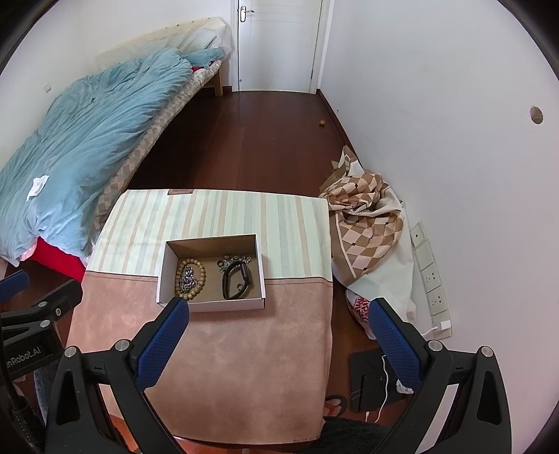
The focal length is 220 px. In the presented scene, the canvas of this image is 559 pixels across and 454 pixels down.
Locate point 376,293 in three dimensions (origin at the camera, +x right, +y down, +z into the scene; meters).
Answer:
(0.341, 0.196, 0.675)

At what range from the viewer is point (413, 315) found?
651 millimetres

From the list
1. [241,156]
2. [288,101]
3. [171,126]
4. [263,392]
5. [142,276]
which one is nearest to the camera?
[263,392]

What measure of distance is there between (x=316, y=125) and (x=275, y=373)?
1.78 m

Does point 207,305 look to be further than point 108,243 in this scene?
No

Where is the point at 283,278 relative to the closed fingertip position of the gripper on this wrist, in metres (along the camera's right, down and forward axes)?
(0.011, 0.044, 0.292)

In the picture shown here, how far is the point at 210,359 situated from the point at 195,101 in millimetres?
2348

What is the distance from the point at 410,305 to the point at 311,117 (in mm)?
1692

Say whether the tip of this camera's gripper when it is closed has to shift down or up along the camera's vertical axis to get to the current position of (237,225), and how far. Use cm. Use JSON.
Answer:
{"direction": "up", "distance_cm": 6.4}

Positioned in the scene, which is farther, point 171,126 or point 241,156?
point 171,126

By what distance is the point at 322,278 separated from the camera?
430 mm

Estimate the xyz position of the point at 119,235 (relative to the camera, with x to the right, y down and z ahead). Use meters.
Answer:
(-0.405, -0.004, 0.443)

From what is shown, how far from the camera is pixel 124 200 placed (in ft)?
1.66

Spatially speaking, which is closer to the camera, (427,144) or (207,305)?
(207,305)

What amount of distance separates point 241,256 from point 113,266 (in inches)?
12.61

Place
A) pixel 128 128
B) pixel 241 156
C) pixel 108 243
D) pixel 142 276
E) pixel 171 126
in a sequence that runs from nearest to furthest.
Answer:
pixel 142 276 → pixel 108 243 → pixel 128 128 → pixel 241 156 → pixel 171 126

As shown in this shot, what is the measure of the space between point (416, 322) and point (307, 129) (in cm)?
153.1

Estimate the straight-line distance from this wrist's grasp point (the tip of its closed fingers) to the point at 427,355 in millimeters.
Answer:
91

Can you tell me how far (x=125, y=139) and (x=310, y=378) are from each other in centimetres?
86.6

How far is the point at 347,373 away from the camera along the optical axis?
2.239ft

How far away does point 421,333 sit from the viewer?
2.045ft

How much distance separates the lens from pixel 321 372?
1.067ft

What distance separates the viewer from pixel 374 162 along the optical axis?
1.04 metres

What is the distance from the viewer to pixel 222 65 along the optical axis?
66.46 inches

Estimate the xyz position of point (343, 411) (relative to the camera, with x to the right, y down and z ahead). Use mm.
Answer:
(247, 654, 586)

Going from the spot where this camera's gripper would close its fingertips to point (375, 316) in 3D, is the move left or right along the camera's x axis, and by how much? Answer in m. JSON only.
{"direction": "right", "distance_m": 0.049}

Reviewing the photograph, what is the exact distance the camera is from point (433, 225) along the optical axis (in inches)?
24.45
